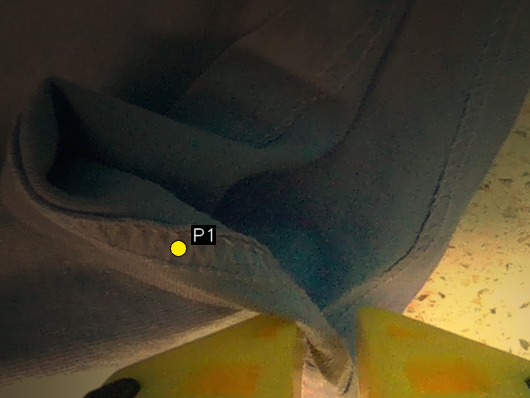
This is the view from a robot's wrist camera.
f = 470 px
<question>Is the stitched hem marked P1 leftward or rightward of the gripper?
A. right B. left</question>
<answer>B. left</answer>
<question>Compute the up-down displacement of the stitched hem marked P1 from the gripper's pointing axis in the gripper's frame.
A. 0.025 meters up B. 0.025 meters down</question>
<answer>A. 0.025 meters up</answer>
